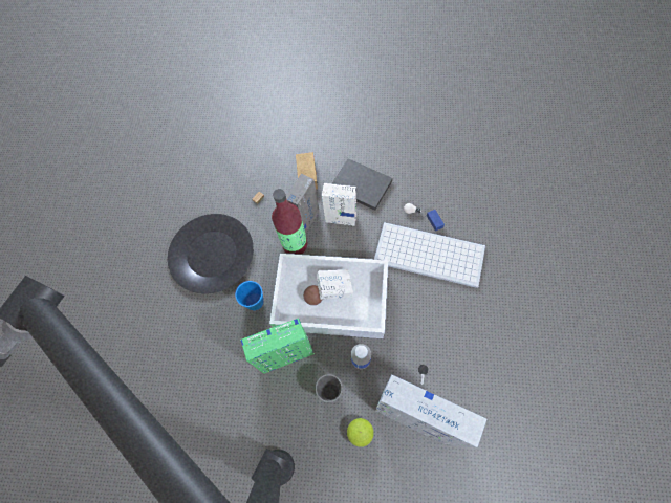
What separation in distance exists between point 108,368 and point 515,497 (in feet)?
3.215

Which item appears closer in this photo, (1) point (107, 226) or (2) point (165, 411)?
(2) point (165, 411)

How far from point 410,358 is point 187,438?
614 millimetres

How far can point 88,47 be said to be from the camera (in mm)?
1721

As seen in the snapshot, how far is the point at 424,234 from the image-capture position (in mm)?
1348

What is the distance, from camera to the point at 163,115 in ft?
5.184

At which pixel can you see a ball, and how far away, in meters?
(311,296), 1.245 meters

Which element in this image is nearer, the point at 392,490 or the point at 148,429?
the point at 148,429

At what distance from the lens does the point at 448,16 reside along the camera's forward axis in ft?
5.572

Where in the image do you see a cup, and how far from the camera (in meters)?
(250,294), 1.308 meters

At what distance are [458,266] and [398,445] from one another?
1.668 ft

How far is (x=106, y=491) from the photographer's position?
113.5 cm

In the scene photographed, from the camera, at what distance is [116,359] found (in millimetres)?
1261

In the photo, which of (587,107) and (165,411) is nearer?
(165,411)

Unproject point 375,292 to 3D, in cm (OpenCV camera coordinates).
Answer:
(11.4, 11.7, 129.7)

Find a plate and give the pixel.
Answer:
(210, 254)

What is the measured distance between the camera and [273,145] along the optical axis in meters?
1.512

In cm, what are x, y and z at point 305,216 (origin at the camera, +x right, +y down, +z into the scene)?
(-8.5, -10.0, 131.0)

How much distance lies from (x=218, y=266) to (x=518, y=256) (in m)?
0.874

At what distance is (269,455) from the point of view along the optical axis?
1024 millimetres
